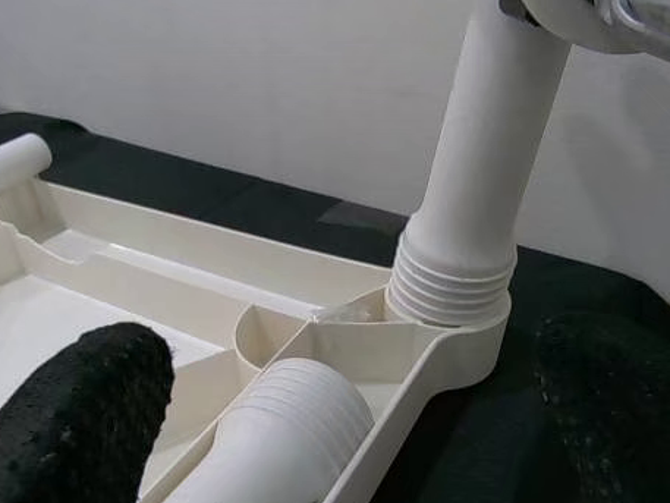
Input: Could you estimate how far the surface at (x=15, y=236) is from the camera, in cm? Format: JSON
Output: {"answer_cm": 38.7}
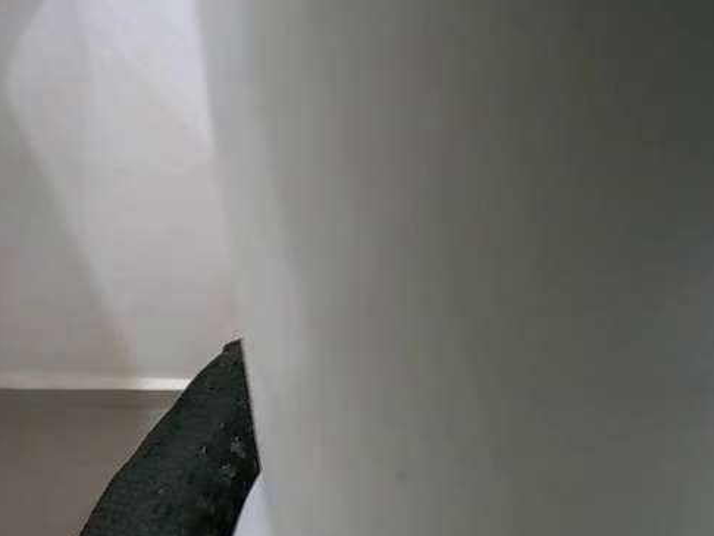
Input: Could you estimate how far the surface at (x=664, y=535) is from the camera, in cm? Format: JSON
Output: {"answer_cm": 5.8}
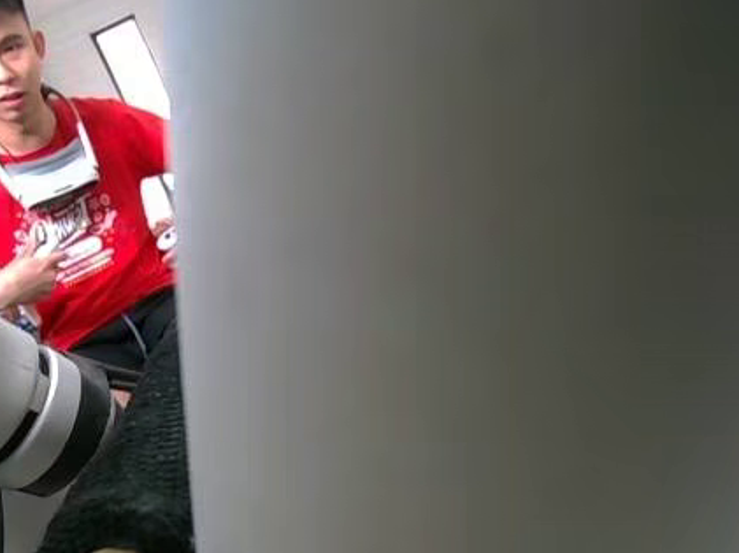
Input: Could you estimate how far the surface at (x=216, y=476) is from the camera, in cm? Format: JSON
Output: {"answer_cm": 5.9}
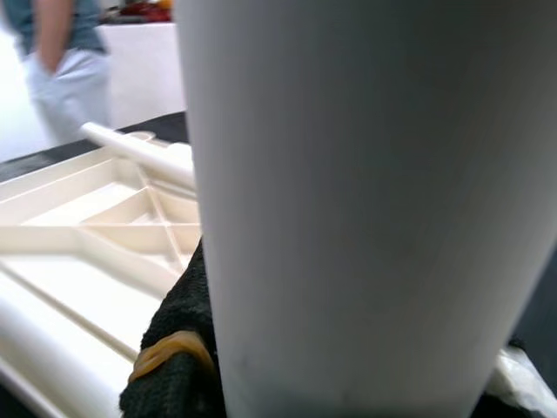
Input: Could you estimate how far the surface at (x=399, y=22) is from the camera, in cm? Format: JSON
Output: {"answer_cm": 3.4}
